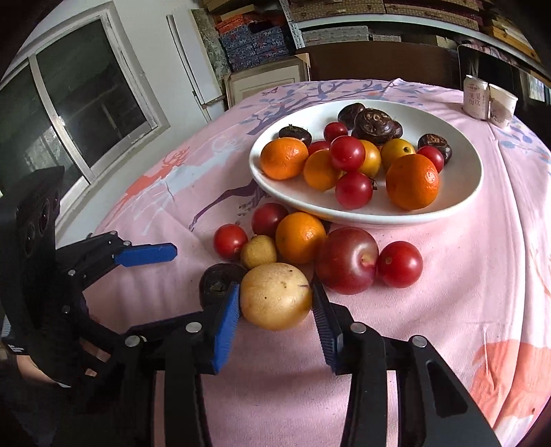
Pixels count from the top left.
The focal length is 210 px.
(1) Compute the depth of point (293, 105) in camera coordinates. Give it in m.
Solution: The camera is 0.413m from point (293, 105).
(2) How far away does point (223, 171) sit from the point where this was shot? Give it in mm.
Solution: 289mm.
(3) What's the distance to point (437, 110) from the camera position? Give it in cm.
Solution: It's 27.2cm away.
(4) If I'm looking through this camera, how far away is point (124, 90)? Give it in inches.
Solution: Looks like 32.9in.
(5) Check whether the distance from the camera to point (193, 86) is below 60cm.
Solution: No
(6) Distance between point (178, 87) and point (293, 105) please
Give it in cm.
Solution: About 115.3cm.
